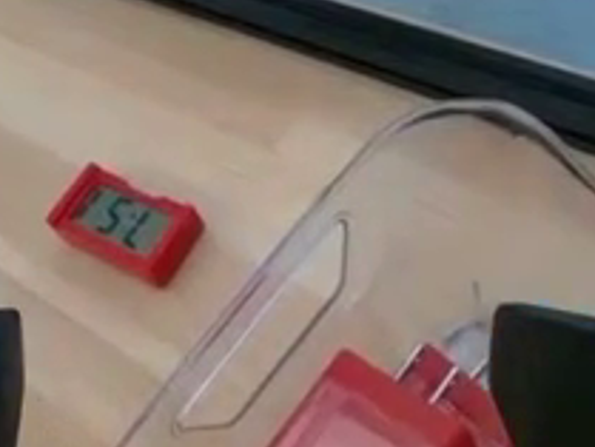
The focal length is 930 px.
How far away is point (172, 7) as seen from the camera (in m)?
0.468

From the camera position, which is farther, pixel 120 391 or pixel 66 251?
pixel 66 251

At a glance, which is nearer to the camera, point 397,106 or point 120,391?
point 120,391

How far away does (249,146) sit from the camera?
409 millimetres

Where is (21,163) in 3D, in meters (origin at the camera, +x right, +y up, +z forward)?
(-0.135, 0.029, 0.438)

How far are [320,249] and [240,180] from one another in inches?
2.03

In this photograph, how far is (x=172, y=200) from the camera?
0.387 m

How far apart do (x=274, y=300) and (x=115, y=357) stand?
69 millimetres

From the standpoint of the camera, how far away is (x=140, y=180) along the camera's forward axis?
41.4 centimetres

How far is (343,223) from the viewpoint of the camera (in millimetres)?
377

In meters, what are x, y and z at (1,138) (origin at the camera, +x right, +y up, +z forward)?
(-0.150, 0.043, 0.451)

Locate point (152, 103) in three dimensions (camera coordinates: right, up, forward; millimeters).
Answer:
(-71, 57, 437)

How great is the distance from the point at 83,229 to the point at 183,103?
81 millimetres

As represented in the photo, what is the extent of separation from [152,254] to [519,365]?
0.283 meters

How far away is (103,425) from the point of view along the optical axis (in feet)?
1.164

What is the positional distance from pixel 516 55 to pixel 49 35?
0.800 feet

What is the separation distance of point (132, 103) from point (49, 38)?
0.078 meters

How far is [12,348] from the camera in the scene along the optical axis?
3.97 inches

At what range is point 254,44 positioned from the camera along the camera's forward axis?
1.444 feet

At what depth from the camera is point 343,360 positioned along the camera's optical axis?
0.929 feet
